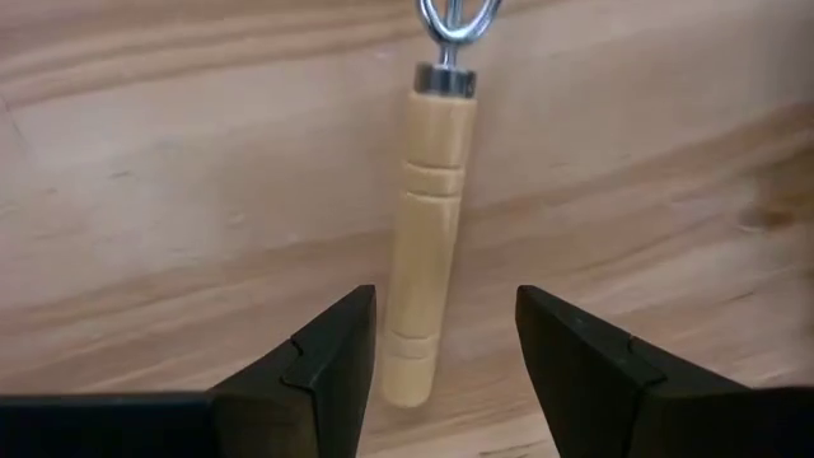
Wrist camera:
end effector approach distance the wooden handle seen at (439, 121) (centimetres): 1.0
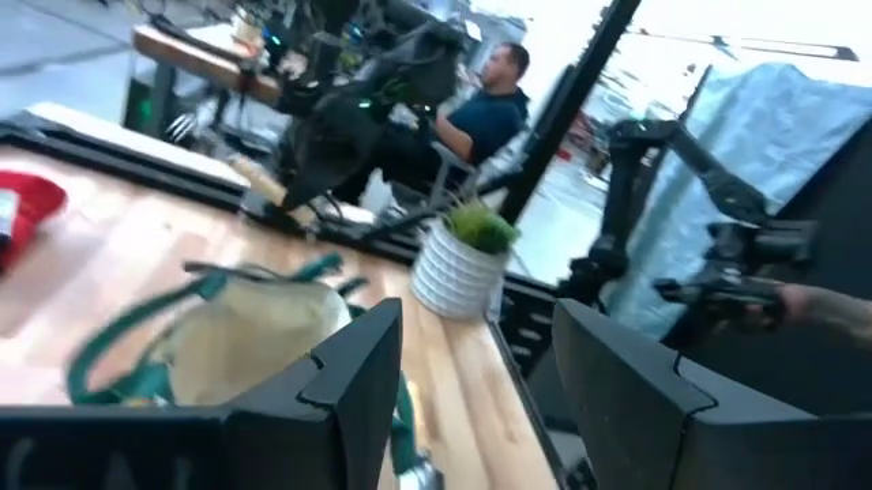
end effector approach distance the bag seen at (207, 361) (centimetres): 22.1
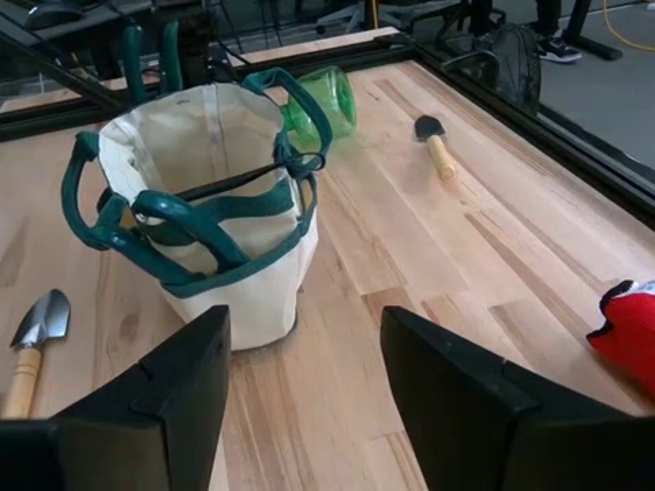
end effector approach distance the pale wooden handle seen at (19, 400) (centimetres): 17.0
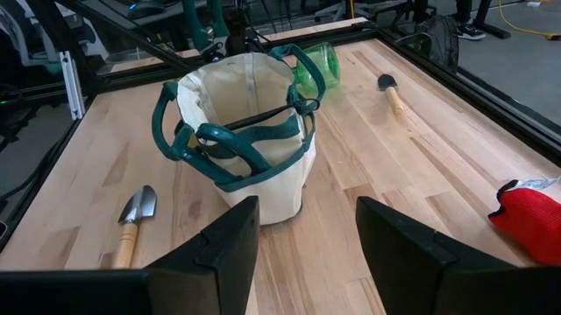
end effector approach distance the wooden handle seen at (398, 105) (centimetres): 39.7
